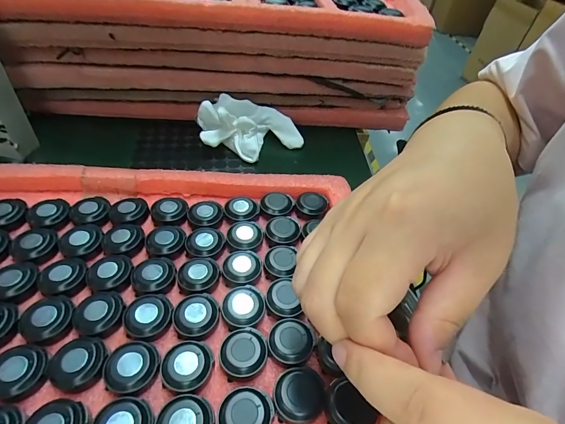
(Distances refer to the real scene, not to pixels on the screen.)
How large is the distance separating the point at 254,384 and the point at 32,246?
0.189 metres

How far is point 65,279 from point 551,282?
302 millimetres

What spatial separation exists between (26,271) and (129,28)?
9.20 inches

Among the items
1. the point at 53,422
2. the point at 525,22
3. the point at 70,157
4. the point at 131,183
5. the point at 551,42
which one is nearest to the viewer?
the point at 53,422

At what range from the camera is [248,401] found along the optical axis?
0.616 ft

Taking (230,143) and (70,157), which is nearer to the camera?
(230,143)

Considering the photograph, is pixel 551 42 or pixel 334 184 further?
pixel 334 184

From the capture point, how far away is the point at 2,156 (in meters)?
0.330

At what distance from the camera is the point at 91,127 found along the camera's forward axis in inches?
16.77

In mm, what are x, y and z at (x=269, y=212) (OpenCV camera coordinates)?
(-12, 1, 297)

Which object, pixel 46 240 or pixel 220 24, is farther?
pixel 220 24

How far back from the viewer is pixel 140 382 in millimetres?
193

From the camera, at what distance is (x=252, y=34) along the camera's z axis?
13.38 inches

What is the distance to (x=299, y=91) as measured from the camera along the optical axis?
402 millimetres

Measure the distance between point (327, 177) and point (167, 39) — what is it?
8.20 inches

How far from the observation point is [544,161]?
0.231 meters

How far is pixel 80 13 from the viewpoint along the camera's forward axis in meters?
0.306

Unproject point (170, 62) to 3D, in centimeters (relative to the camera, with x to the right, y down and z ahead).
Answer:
(-11.9, -15.9, 36.1)

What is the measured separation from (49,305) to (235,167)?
0.219m

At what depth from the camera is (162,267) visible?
0.802 ft

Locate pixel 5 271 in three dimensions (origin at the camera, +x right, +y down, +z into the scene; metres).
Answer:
(-0.189, 0.041, 0.231)

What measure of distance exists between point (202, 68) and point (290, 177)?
16.4 cm

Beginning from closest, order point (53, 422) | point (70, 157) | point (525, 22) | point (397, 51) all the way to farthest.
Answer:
point (53, 422), point (397, 51), point (70, 157), point (525, 22)
